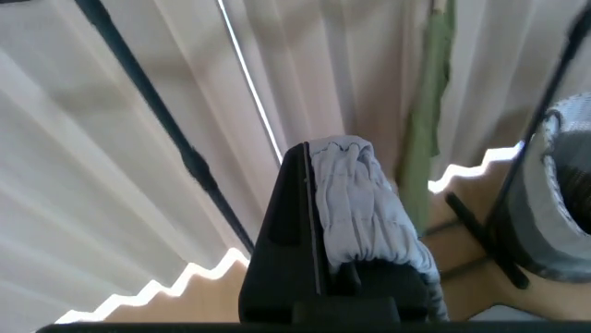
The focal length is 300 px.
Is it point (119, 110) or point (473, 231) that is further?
point (473, 231)

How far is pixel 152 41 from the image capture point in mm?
555

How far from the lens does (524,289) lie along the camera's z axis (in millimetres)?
963

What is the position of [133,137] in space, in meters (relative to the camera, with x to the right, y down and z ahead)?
(-0.363, -0.065, 0.678)

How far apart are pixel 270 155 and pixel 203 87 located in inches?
10.81

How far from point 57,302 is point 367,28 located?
1307 millimetres

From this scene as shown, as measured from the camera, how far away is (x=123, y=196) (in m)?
0.798

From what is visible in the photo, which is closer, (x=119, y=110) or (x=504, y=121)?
(x=119, y=110)

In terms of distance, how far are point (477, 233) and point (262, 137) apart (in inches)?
34.02

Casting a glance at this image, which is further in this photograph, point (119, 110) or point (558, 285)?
point (558, 285)

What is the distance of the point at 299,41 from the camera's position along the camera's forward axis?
2.091 ft

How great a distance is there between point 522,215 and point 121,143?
3.555ft

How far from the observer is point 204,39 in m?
0.579

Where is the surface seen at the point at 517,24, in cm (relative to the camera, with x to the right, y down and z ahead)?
(57.0, -36.1, 76.4)

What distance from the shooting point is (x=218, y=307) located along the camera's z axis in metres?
1.138

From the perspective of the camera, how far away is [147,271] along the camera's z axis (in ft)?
3.518

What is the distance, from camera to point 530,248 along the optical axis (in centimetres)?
86.4

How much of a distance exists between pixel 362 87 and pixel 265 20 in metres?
0.315

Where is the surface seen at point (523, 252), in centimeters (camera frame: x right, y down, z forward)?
(69.9, 26.3, 91.3)

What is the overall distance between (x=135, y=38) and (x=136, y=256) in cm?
74.0

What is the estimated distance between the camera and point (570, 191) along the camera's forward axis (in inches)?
39.14
